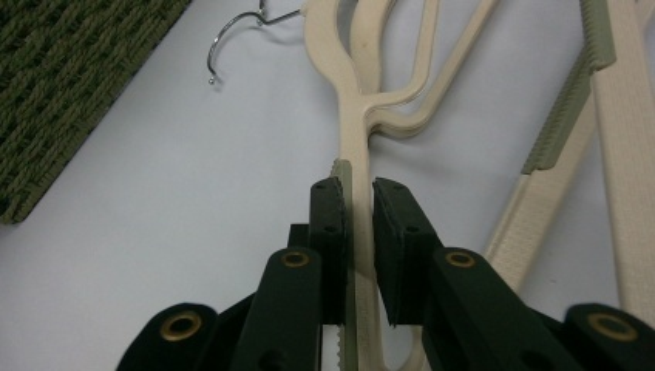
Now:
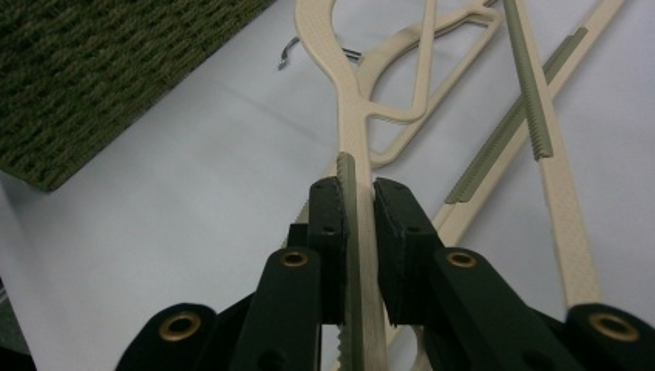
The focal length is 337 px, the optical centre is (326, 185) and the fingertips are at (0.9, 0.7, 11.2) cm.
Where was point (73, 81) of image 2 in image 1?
[2, 85]
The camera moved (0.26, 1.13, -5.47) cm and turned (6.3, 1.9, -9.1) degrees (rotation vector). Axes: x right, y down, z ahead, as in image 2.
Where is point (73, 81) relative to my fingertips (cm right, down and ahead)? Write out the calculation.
Match in image 1: (2, 85)
Lens distortion: small
Without the rotation = (2, 85) rotated by (-6.3, -1.9, 9.1) degrees = (9, 71)
Shift in x = 9 - 73 = -64 px
Pixels from centre = 9 - 326 = -317 px
Depth = (focal length * move right - pixels from centre * move ahead) / shift = (337 * 0.26 - (-317) * (-5.47)) / (-64) = (87.62 - 1733.99) / (-64) = -1646.37 / (-64) = 25.7 cm
Right of the camera: about -19.6 cm
Down from the camera: about -8.0 cm
From the fingertips = (right, down, depth) - fingertips = (-19.6, -8.0, 25.7) - (0.9, 0.7, 11.2) = (-20.5, -8.7, 14.5) cm
If I closed now, would that point be between the fingertips? no
